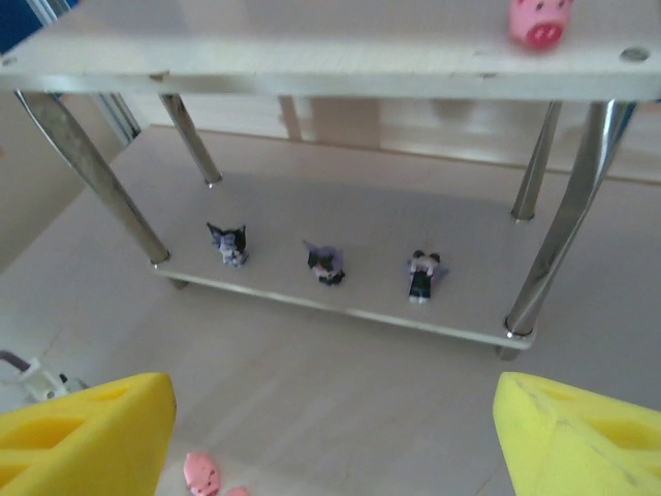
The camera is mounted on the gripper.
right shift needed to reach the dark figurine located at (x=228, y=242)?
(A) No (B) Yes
A
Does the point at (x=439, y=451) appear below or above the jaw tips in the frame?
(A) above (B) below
B
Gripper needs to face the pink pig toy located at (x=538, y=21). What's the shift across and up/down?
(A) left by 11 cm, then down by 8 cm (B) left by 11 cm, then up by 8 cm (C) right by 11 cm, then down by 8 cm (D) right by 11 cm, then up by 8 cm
D
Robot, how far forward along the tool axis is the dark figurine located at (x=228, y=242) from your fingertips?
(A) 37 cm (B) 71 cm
A
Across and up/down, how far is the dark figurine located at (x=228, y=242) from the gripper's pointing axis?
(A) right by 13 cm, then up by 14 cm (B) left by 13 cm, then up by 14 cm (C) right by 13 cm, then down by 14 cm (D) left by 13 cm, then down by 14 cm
D
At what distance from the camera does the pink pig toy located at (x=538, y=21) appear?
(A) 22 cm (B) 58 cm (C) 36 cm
A
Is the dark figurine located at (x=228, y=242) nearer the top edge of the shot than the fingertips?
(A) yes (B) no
A
